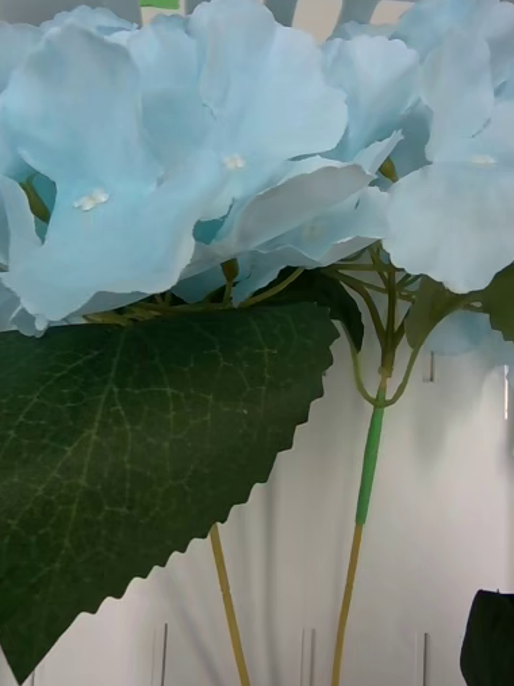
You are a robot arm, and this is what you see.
Please report the distance between the lens and the blue hydrangea at (221, 169). Round it.
Answer: 4 inches
From the camera, how far is the spot at (60, 539)? Round it.
Answer: 3 inches
which of the spot at (284, 508) and the spot at (368, 50) does the camera see from farther away
Answer: the spot at (284, 508)
